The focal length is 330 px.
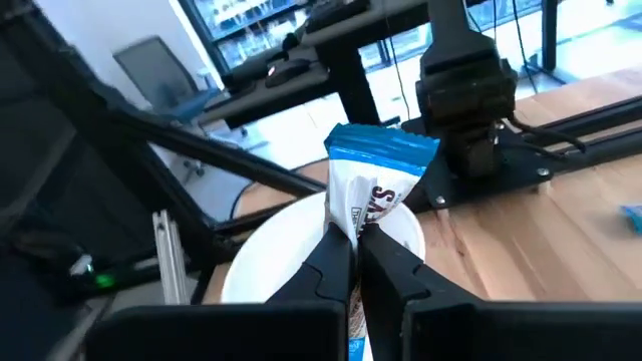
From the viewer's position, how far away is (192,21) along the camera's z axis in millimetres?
3000

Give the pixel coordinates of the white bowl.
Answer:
(291,266)

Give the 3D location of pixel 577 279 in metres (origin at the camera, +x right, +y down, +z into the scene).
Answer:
(0.203, 0.080, 0.262)

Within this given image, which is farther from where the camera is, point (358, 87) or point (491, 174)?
point (358, 87)

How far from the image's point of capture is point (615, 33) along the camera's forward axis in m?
2.206

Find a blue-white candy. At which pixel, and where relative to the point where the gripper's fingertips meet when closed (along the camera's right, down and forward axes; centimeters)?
[376,171], offset (0.3, -2.1, -1.7)

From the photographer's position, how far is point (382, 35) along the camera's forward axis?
0.705 m

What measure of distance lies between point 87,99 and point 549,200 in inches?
18.59

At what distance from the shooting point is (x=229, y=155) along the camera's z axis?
1.177ft

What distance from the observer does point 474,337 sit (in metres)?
0.037

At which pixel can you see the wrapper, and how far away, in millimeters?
(358, 213), 93 millimeters

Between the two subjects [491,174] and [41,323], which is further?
[41,323]

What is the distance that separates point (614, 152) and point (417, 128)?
0.702ft

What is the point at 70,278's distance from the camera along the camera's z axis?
0.499 m

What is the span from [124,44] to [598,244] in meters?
3.366

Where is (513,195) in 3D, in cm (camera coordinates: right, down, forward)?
(20.3, 1.5, 35.4)

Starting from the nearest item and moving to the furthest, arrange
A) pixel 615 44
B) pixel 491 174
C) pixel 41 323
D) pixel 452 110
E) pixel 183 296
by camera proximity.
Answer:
1. pixel 452 110
2. pixel 491 174
3. pixel 183 296
4. pixel 41 323
5. pixel 615 44

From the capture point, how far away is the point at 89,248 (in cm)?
49.5

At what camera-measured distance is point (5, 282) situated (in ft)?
1.470

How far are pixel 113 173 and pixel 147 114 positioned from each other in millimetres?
84
